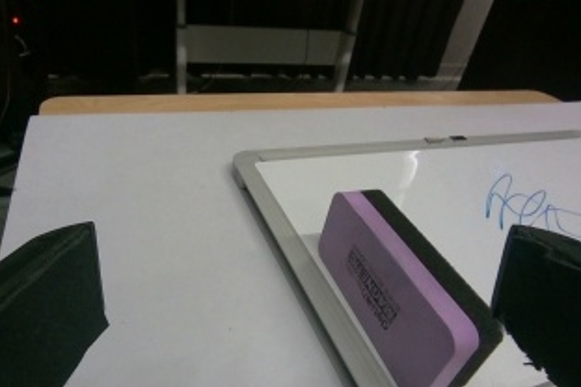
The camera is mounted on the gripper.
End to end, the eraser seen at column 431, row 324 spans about 0.111 meters.
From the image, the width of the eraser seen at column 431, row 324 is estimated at 0.055 meters.
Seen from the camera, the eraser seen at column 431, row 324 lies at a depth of 0.170 meters.
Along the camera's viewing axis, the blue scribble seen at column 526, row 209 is 0.338 meters out.
